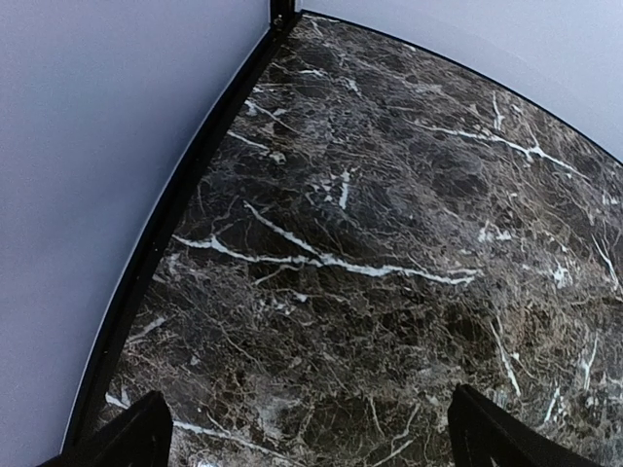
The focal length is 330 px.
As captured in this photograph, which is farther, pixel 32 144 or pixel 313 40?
pixel 313 40

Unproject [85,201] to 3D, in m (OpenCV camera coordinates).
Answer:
(-0.164, -0.025, 0.214)

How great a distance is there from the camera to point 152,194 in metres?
0.306

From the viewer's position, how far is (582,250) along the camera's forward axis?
31.0 cm

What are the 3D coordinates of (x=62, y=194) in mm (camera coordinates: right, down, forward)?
(-165, -28, 187)

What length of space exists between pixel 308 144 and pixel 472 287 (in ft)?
0.699

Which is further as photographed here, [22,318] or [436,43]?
[436,43]

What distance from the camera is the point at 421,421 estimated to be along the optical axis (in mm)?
248

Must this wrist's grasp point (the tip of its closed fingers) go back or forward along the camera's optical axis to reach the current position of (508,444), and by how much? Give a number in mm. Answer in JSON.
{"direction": "back", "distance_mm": 35}

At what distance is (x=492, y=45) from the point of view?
35.3cm

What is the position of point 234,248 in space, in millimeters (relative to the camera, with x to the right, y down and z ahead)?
(-61, 12, 287)

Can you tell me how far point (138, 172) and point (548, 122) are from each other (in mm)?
516

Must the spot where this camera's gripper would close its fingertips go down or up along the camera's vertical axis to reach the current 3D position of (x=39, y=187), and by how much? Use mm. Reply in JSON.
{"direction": "up", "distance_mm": 84}

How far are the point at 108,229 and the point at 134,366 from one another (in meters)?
0.121

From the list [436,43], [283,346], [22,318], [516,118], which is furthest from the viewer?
[436,43]

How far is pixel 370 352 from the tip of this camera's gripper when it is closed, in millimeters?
187

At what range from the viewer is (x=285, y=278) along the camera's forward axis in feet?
0.925

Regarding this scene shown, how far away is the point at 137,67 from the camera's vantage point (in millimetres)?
215

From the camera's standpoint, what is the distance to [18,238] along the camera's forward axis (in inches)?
6.15

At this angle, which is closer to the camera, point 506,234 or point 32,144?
point 32,144

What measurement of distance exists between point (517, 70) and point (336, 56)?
262 millimetres

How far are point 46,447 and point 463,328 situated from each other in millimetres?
405

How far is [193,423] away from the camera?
238 millimetres

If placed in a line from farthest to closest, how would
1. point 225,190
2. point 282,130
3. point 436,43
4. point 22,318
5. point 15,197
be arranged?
1. point 436,43
2. point 282,130
3. point 225,190
4. point 22,318
5. point 15,197

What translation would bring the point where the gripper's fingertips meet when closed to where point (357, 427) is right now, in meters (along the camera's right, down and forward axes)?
(0.043, 0.107, 0.153)

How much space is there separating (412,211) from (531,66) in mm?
303

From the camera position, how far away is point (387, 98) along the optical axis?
0.350m
